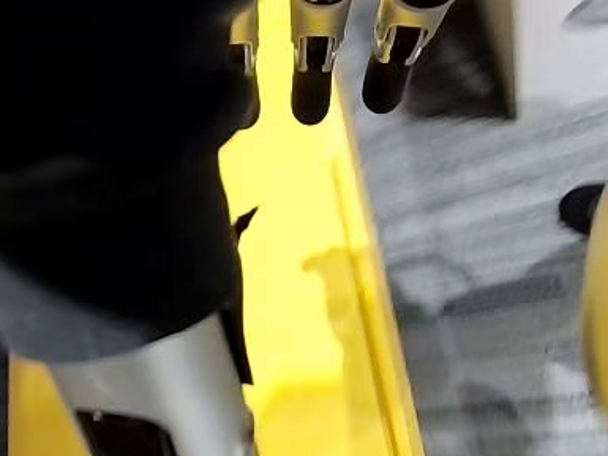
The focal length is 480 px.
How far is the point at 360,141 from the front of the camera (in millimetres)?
626

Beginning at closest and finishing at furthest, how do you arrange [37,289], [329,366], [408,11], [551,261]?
1. [37,289]
2. [408,11]
3. [329,366]
4. [551,261]

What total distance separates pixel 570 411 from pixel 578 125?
29.3cm

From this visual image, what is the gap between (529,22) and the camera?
0.358 m

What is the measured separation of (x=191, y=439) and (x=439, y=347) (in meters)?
0.529

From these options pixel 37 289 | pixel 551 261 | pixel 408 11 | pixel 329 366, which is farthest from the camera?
pixel 551 261

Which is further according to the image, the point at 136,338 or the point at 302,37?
the point at 302,37

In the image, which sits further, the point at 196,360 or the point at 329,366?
the point at 329,366

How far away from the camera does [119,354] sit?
2.36 inches

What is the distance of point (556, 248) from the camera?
1.716 feet

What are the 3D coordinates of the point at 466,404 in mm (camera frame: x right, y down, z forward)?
(175, 191, 545)

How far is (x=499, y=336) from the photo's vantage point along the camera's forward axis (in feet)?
1.765

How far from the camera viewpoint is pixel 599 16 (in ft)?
1.209

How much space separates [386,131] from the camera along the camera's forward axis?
2.009 ft

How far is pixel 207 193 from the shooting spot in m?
0.061

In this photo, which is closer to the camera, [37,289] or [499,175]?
[37,289]

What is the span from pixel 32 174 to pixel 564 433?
575 millimetres

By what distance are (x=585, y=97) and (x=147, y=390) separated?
1.861 ft

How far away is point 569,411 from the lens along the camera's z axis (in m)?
0.504

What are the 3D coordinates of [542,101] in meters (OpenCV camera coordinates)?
(0.250, -0.134, 0.511)

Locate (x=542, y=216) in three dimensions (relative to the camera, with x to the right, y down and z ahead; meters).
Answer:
(0.255, -0.013, 0.532)

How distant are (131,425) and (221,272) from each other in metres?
0.025

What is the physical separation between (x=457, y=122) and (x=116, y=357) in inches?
22.57
